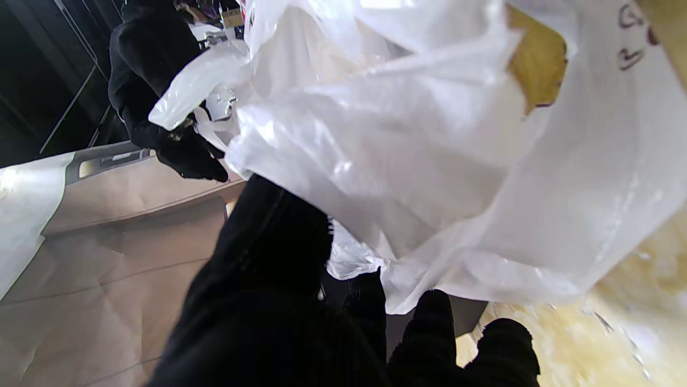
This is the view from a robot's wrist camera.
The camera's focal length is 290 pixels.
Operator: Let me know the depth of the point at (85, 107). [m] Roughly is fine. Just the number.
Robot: 3.43
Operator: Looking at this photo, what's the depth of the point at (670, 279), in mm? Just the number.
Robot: 132
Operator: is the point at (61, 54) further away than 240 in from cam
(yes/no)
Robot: No
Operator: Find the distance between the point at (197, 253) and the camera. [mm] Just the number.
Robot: 743
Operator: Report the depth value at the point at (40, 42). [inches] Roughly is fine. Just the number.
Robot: 118
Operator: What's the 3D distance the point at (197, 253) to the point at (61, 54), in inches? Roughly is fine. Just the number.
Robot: 161
